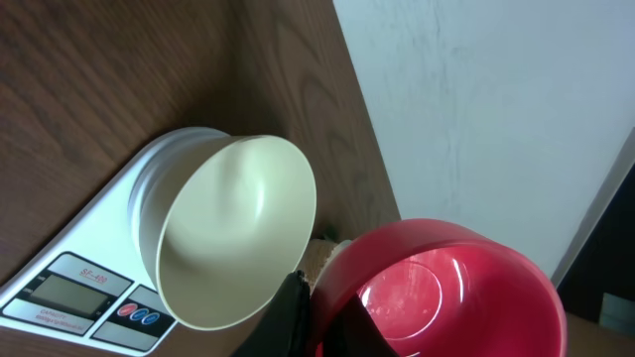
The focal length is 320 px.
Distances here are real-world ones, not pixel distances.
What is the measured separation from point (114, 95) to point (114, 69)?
20 mm

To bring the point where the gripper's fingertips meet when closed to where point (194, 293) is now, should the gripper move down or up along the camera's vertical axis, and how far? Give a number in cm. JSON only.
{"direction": "down", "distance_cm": 6.7}

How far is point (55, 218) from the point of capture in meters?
0.24

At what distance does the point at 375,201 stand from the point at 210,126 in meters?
0.46

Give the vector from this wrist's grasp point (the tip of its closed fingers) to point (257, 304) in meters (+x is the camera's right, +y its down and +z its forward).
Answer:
(-0.058, 0.084, 0.206)

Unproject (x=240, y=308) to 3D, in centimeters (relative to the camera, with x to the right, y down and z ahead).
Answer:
(-7.2, 11.8, 29.1)

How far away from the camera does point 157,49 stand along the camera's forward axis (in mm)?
269

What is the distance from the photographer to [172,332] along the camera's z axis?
354 mm

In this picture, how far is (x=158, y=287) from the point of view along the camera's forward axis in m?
0.21

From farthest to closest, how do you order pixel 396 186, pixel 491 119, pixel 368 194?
1. pixel 396 186
2. pixel 368 194
3. pixel 491 119

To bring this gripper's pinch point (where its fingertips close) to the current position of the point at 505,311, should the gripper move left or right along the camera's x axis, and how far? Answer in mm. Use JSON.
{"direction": "right", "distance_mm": 63}

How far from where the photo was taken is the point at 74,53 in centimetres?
22.5

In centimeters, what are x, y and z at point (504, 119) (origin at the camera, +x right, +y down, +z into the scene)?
(25.6, -8.2, 44.4)

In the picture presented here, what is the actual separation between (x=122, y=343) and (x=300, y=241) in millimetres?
187

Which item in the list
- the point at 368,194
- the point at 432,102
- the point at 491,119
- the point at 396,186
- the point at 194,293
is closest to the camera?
the point at 194,293

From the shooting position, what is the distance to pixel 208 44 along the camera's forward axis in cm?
30.5

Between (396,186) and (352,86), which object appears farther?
(396,186)

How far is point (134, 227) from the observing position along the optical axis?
258 mm

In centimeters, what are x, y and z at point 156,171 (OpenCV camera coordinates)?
(-13.0, -0.6, 25.4)

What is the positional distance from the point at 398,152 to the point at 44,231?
1.786 ft

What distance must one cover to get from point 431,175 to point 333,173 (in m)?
0.22

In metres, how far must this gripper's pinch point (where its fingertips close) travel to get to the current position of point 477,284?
0.06

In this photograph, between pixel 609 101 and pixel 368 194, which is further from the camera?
pixel 368 194

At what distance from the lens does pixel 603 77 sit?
339mm

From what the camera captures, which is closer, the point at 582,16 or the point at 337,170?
the point at 582,16

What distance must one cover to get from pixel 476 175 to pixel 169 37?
1.688 feet

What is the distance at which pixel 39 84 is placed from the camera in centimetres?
21.4
